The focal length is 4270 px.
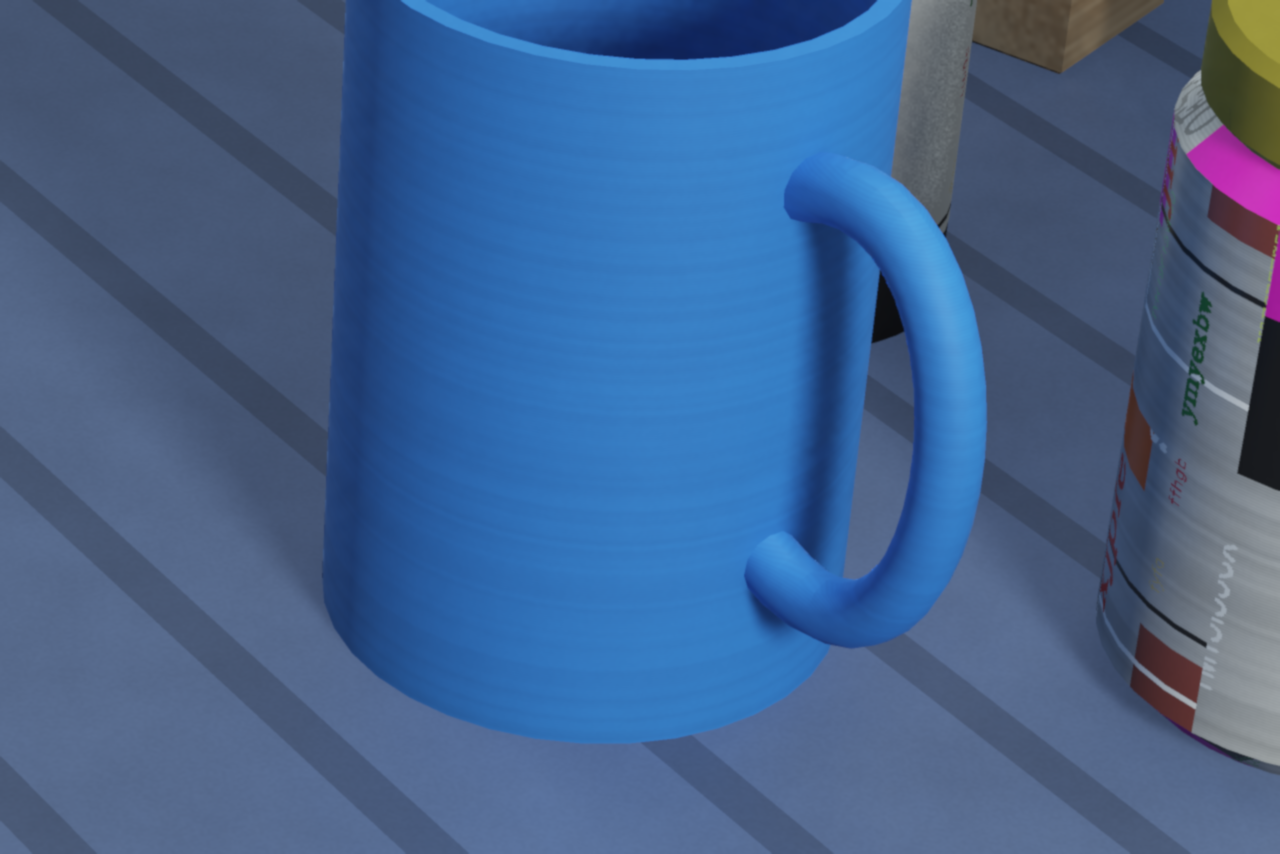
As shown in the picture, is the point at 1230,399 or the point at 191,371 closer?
the point at 1230,399

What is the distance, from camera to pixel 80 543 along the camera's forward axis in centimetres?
66.9

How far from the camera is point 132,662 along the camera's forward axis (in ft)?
2.109

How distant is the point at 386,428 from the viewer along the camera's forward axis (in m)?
0.622

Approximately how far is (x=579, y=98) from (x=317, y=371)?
0.151m

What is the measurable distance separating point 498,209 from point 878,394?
0.149 m

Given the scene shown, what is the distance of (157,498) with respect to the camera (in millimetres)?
681

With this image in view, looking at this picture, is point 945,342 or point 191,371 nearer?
point 945,342

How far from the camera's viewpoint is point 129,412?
702 mm

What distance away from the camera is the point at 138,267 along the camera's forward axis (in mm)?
742

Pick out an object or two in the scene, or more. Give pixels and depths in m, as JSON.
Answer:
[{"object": "mug", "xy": [628, 357], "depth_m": 0.598}]

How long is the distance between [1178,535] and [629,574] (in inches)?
3.19

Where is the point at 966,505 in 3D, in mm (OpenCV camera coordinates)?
(45, 11, 590)

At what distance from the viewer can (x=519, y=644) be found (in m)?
0.626

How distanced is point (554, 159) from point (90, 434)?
0.466ft

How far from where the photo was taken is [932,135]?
723 millimetres

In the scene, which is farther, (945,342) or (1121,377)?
(1121,377)

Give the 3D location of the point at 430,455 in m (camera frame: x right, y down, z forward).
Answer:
(-0.030, 0.004, 0.617)
